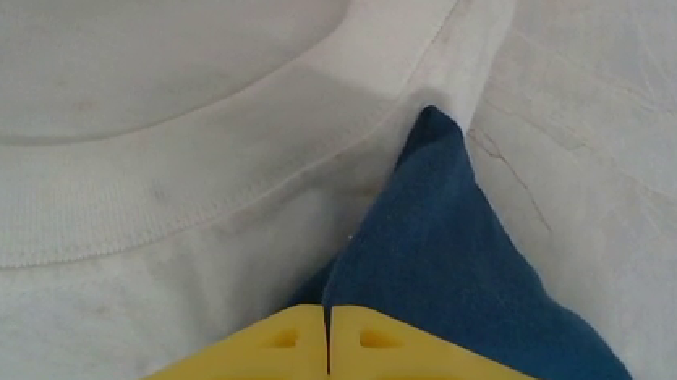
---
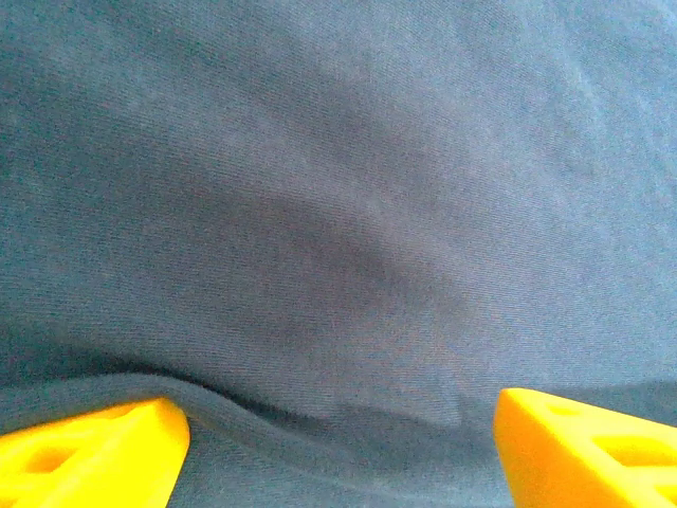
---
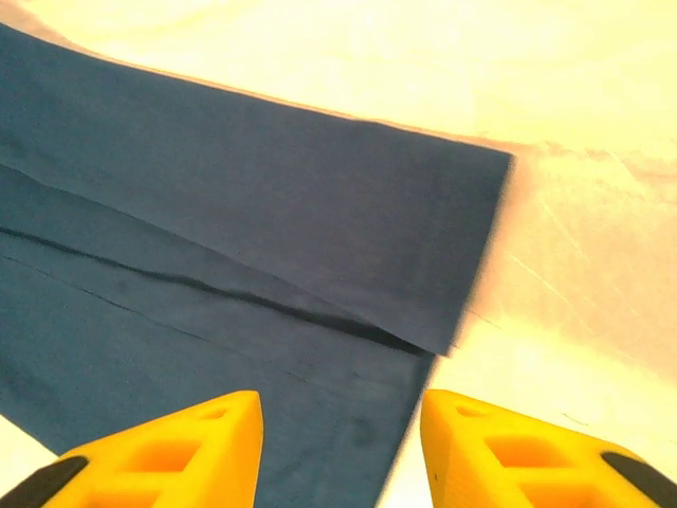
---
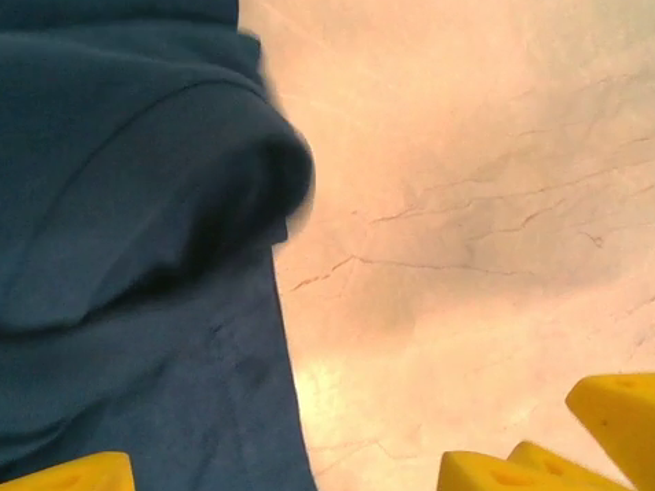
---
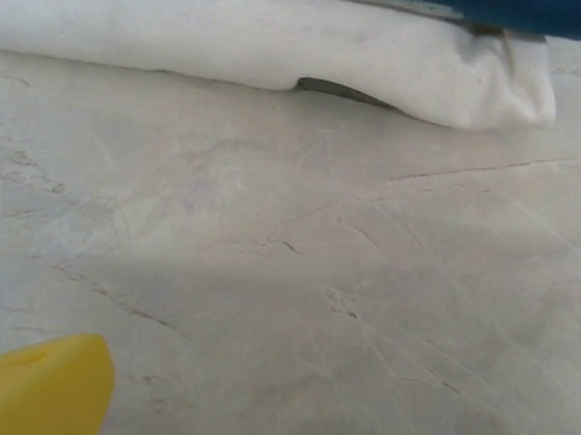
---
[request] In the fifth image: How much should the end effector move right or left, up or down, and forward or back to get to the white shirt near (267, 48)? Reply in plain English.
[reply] That's 2.5cm to the left, 4.5cm up and 8.6cm forward.
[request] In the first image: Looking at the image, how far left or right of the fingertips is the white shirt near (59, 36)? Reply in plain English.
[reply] Approximately 5.0cm to the left.
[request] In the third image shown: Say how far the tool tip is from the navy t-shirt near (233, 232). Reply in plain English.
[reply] Roughly 14.6cm.
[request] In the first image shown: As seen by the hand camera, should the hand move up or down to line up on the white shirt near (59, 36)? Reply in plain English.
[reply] Up in the wrist-cam view.
